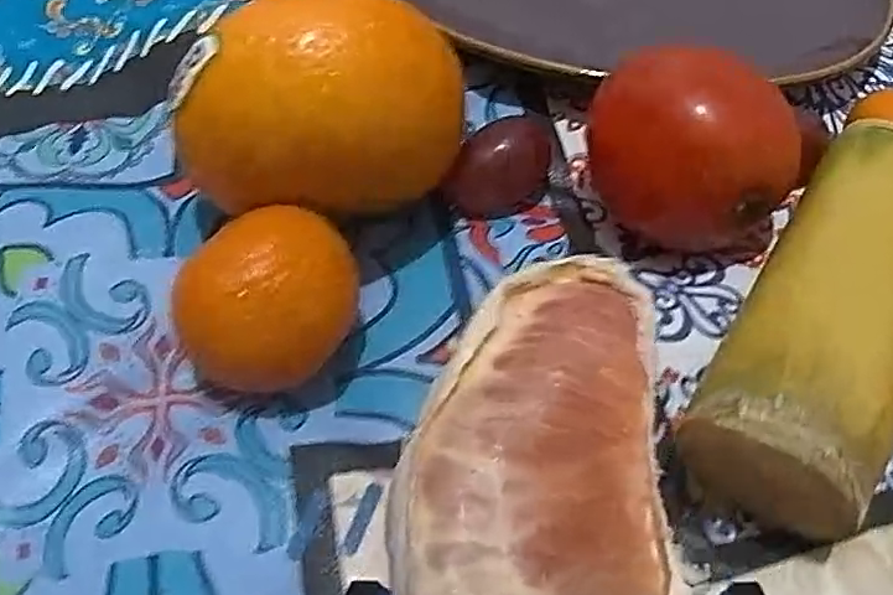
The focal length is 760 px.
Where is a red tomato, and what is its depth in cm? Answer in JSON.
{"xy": [694, 143], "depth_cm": 14.7}
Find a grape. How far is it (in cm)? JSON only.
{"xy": [502, 167], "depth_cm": 16.8}
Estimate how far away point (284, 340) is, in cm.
12.9
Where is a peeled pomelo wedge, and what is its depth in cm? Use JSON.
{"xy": [545, 553], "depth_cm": 10.7}
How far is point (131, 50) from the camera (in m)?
0.189
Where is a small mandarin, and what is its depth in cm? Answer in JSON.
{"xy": [266, 298], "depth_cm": 12.6}
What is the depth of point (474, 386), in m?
0.125
